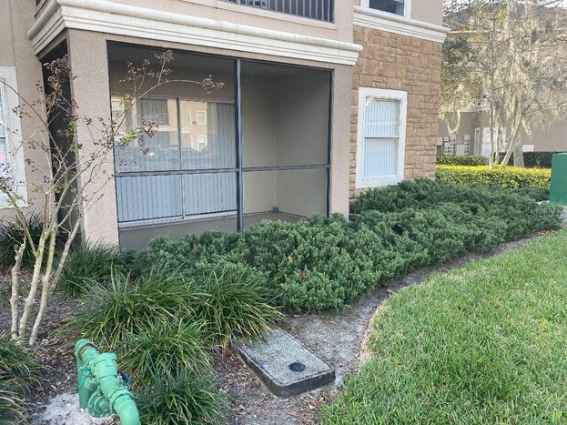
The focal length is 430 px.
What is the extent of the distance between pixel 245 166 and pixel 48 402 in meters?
6.50

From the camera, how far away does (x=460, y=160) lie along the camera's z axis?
70.3 feet

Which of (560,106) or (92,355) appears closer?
(92,355)

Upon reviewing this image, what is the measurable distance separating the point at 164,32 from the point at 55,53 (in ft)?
4.60

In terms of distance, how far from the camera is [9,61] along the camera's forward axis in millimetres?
5624

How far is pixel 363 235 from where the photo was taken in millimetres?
5206

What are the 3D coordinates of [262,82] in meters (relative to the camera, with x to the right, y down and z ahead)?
(-0.42, -2.63, 8.78)

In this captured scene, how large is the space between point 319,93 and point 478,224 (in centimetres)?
335

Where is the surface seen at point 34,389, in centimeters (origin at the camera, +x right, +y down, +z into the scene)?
(-161, 114, 281)

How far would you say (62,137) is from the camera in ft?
18.4

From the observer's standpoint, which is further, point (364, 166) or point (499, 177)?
point (499, 177)

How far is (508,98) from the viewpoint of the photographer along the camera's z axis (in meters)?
13.6

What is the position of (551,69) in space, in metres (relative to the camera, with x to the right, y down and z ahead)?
(8.49, -4.53, 13.71)

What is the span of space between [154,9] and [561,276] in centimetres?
547

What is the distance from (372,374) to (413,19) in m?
7.95

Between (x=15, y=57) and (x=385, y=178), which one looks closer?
(x=15, y=57)

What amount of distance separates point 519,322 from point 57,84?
430 centimetres

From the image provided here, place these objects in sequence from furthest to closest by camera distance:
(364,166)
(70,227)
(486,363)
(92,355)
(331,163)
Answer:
1. (364,166)
2. (331,163)
3. (70,227)
4. (486,363)
5. (92,355)

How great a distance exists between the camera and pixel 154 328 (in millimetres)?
3056

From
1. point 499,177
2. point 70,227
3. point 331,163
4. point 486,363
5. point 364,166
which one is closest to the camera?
point 486,363

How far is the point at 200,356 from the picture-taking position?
3.03 m

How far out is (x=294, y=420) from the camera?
2.67 meters

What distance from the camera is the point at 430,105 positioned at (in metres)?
9.54
